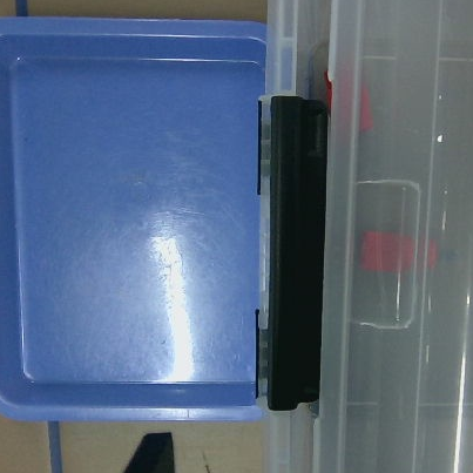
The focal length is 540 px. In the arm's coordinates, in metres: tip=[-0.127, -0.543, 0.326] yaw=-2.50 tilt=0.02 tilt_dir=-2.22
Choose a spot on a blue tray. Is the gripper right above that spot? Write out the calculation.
Blue tray: pixel (112, 128)
Spot straight below the gripper: (316, 313)
Error right in the picture ~ -0.167 m
Error up in the picture ~ 0.124 m
Picture right, in the arm's axes = (cos(yaw), sin(yaw)) = (cos(-2.50), sin(-2.50)) = (-0.801, -0.598)
Picture up, in the arm's axes = (-sin(yaw), cos(yaw)) = (0.598, -0.801)
Move = error right * picture right + error up * picture up = -0.167 * (-0.801, -0.598) + 0.124 * (0.598, -0.801) = (0.208, 0.001) m
Target = tip + move = (-0.127, -0.543) + (0.208, 0.001) = (0.081, -0.542) m
Distance to move = sqrt(0.208**2 + 0.001**2) = 0.208 m
Lined up (within 0.02 m)? 0.208 >= 0.02, so no
